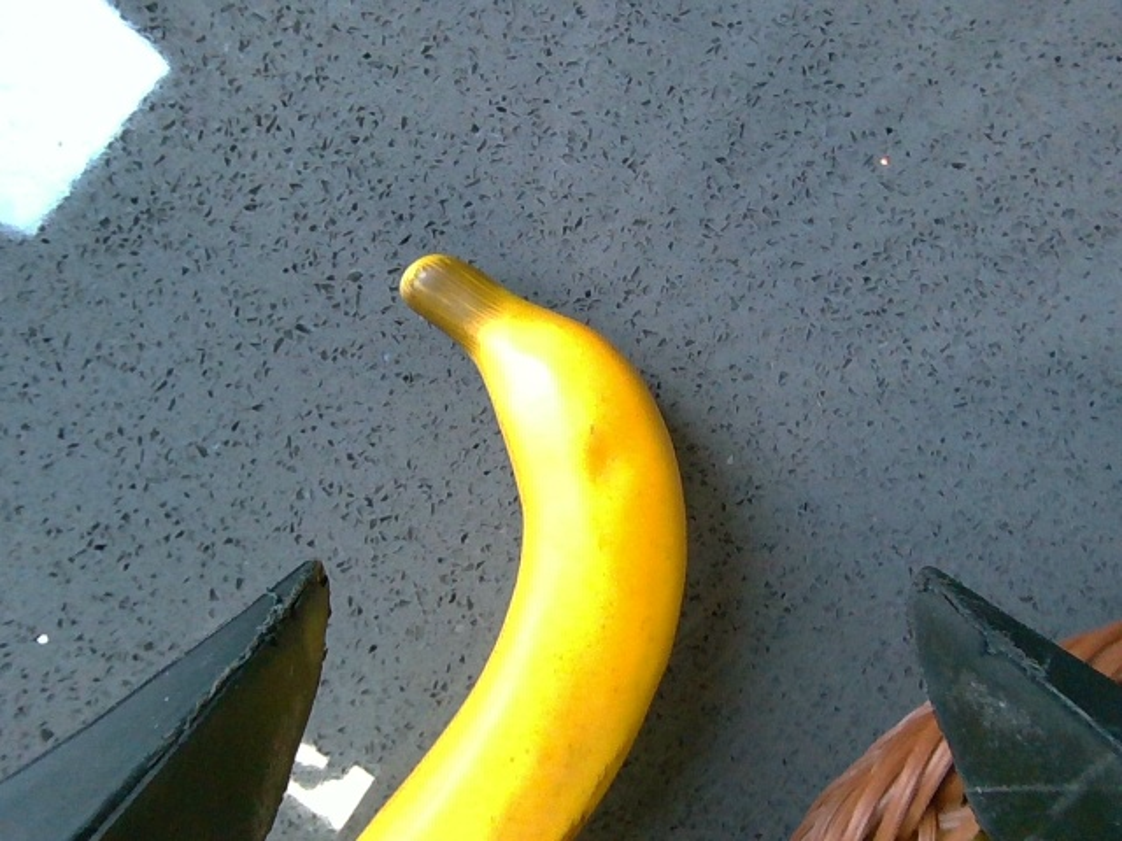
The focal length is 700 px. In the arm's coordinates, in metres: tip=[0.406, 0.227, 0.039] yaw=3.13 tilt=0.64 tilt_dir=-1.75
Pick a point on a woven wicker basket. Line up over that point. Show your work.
Woven wicker basket: pixel (901, 792)
Going straight down, the gripper lands at: (566, 557)
Offset right in the image ≈ 0.060 m
Offset up in the image ≈ -0.041 m
Image right, in the arm's axes = (cos(yaw), sin(yaw)) = (cos(3.13), sin(3.13)) = (-1.000, 0.012)
Image up, in the arm's axes = (-sin(yaw), cos(yaw)) = (-0.012, -1.000)
Move = offset right * image right + offset up * image up = 0.060 * (-1.000, 0.012) + (-0.041) * (-0.012, -1.000) = (-0.060, 0.042) m
Target = tip + move = (0.406, 0.227) + (-0.060, 0.042) = (0.346, 0.269) m
Distance to move = sqrt((-0.060)^2 + 0.042^2) = 0.073 m
Lined up before moving (within 0.02 m)? 0.073 >= 0.02, so no
